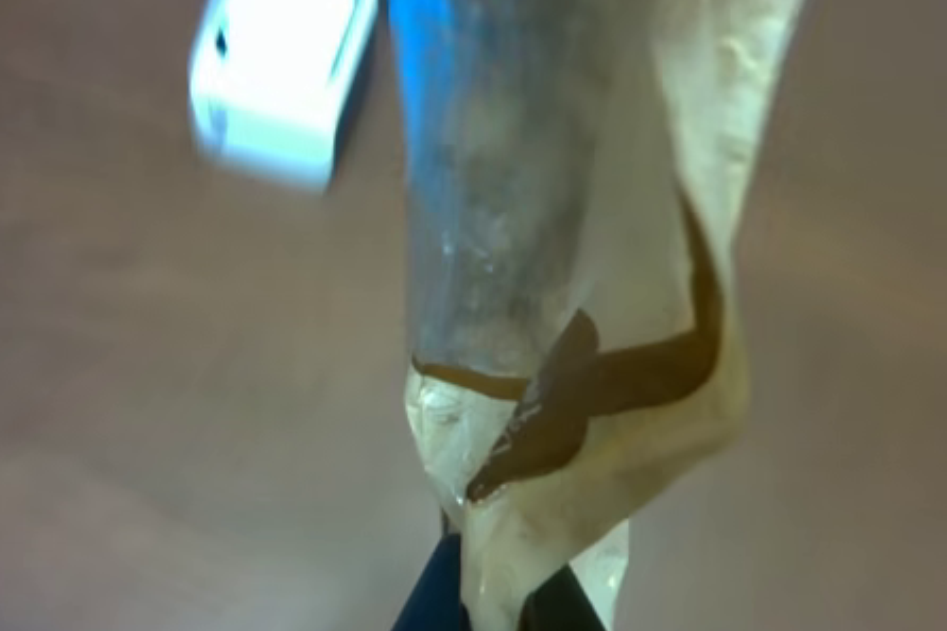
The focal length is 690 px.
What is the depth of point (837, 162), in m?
0.551
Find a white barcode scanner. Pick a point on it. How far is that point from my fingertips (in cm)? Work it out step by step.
Where the fingertips would meet: pixel (518, 572), depth ≈ 9.5 cm
White barcode scanner: pixel (287, 22), depth ≈ 41.0 cm
Ahead = object depth − fingertip depth = 41.0 − 9.5 = 31.5 cm
Right of the fingertips ≈ -13.9 cm
Down from the fingertips ≈ -21.3 cm
Distance = √(ahead² + right² + down²) = √(31.5² + (-13.9)² + (-21.3)²) = 40.5 cm
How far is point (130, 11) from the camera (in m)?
0.484
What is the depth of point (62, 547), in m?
0.343
